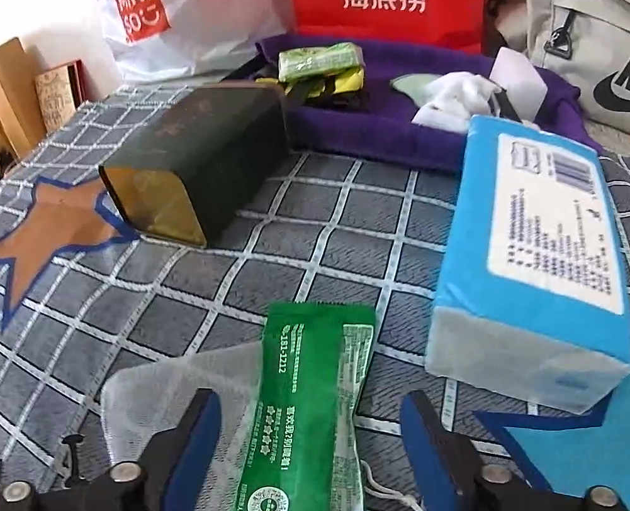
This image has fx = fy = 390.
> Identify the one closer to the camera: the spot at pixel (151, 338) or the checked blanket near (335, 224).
spot at pixel (151, 338)
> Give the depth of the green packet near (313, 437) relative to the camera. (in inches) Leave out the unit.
5.7
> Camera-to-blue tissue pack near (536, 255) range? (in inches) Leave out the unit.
5.6
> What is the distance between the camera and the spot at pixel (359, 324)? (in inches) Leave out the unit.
7.3
